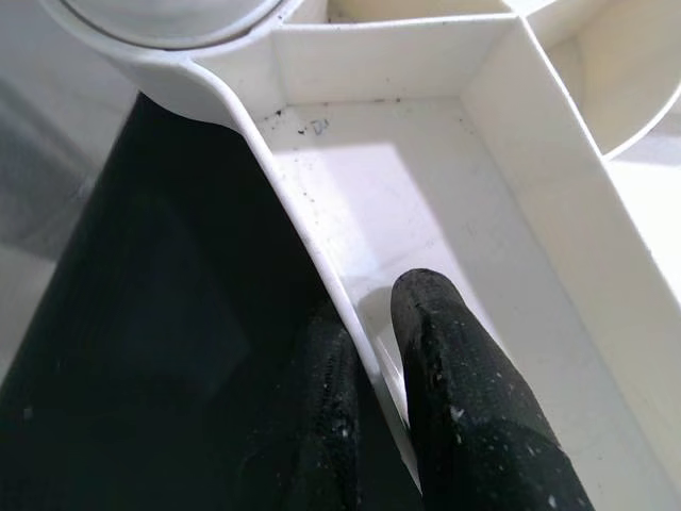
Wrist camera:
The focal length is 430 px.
Operator: Pick the nearer of the spot at pixel (408, 459) and the spot at pixel (215, 393).
Options: the spot at pixel (408, 459) | the spot at pixel (215, 393)
Robot: the spot at pixel (408, 459)
Operator: I need to know: is the spot at pixel (509, 322) over 7in from the camera?
Options: No | Yes
Robot: No
Operator: the depth at the spot at pixel (383, 233)?
Options: 1.5in | 2.7in | 4.8in | 8.5in
Robot: 4.8in
Operator: What's the camera depth reading for the spot at pixel (116, 232)?
Options: 4.6in | 6.8in | 10.1in | 15.1in
Robot: 4.6in
Operator: Can you measure the spot at pixel (215, 393) to the spot at pixel (116, 232)?
Options: 4.3in | 2.0in
Robot: 2.0in
Operator: distance camera the spot at pixel (372, 296)
Options: 4.6in | 7.9in
Robot: 4.6in
Operator: Depth of the spot at pixel (442, 184) from the viewer?
Options: 8.5in | 5.1in | 3.0in | 14.2in
Robot: 5.1in
Operator: Tell me how far it is between the spot at pixel (383, 233) and the spot at pixel (408, 459).
Options: 5.7in | 2.4in | 3.7in
Robot: 2.4in
